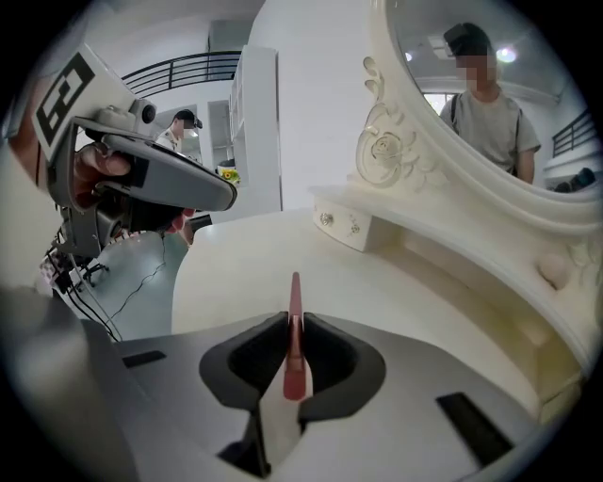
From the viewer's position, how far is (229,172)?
3.117 ft

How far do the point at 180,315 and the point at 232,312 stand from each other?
0.07 meters

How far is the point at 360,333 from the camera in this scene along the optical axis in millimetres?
130

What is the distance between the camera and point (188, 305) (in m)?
0.15

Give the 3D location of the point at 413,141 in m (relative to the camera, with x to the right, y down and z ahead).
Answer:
(0.211, -0.186, 0.184)

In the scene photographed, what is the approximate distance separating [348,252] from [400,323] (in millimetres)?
145

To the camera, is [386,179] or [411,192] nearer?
[411,192]

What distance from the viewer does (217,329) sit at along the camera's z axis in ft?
0.44

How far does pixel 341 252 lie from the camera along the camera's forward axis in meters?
0.25

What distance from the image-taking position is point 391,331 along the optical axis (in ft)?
0.40

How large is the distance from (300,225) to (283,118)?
92.4 cm

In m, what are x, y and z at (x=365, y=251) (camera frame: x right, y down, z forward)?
(0.123, 0.016, 0.244)

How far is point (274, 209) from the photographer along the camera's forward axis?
1.21 meters

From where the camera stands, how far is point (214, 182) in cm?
9.1

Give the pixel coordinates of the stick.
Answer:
[294,316]

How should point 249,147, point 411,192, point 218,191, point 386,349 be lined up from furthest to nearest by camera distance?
point 249,147 > point 411,192 > point 386,349 > point 218,191

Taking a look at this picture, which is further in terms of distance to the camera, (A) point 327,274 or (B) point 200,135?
(B) point 200,135

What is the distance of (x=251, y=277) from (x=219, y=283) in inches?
1.93
